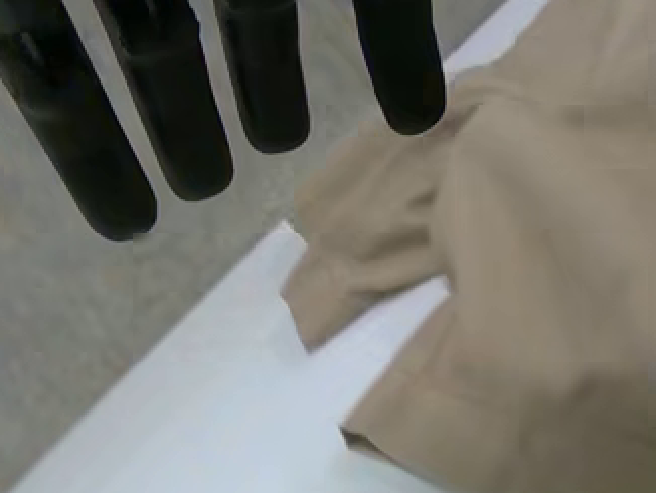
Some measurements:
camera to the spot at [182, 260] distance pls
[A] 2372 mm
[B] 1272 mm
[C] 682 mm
[C] 682 mm
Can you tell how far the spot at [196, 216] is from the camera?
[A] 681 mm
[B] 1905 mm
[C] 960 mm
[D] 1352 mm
[A] 681 mm
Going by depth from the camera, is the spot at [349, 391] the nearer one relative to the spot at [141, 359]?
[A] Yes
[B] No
[A] Yes
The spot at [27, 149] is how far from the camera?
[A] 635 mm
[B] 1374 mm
[A] 635 mm
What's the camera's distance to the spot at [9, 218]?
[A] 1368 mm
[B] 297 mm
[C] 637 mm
[C] 637 mm
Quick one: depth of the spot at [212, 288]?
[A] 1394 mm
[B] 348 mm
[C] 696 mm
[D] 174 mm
[C] 696 mm
